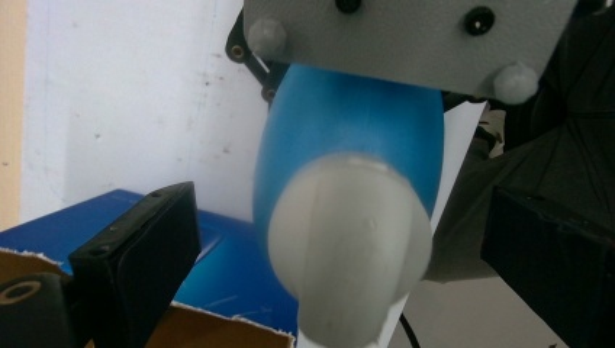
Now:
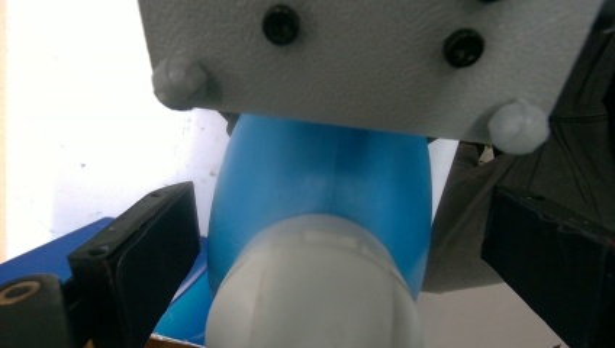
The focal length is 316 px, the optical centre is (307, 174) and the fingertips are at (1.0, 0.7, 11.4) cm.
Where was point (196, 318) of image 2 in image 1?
[213, 284]
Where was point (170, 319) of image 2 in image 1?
[182, 288]
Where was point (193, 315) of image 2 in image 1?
[210, 281]
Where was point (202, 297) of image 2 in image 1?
[219, 265]
